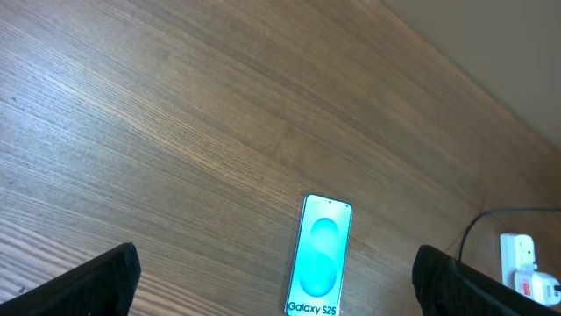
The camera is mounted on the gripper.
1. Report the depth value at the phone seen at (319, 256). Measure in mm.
349 millimetres, roughly.
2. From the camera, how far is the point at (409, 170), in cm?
43.9 centimetres.
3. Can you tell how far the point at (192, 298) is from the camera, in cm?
The camera is 29.5 centimetres from the point at (192, 298).
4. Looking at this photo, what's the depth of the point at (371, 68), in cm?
About 44.4 centimetres from the camera.
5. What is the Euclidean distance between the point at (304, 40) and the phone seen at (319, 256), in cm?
About 29.3 centimetres.
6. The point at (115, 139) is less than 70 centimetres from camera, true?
Yep.
